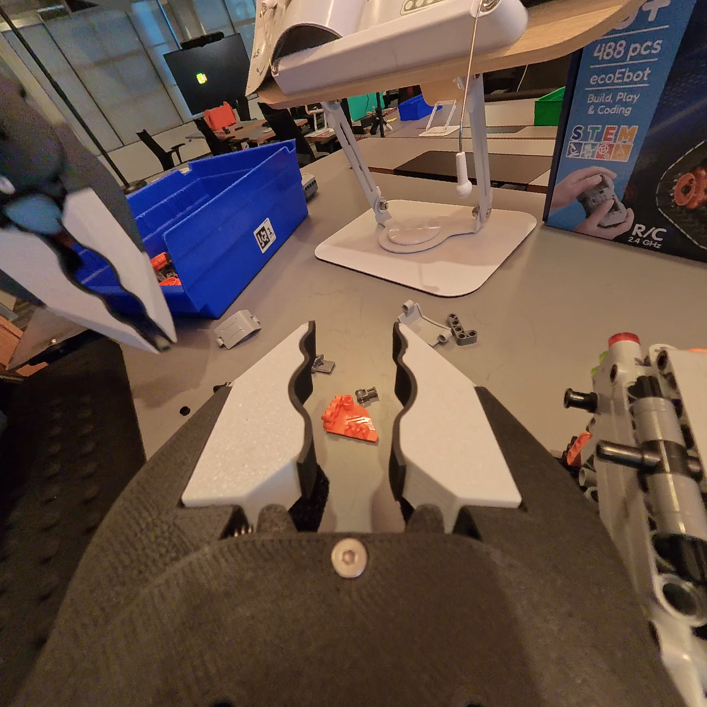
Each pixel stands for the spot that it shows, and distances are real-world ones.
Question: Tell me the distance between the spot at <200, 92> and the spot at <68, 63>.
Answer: around 194.6 cm

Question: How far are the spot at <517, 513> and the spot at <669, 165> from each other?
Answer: around 29.9 cm

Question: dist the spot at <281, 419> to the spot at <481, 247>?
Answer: around 30.4 cm

